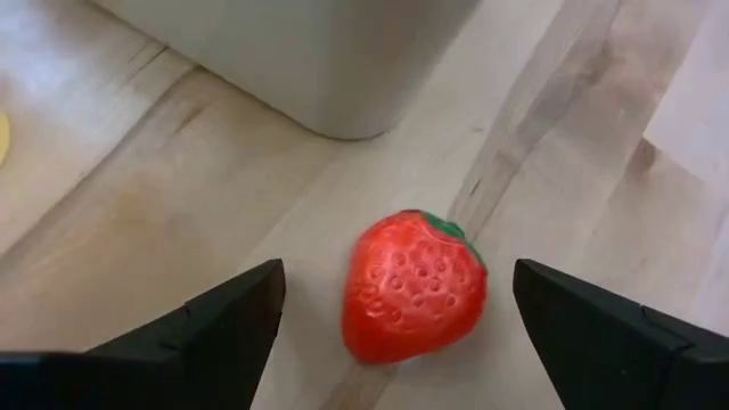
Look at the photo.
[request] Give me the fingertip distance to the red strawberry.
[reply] approx 1.6 centimeters
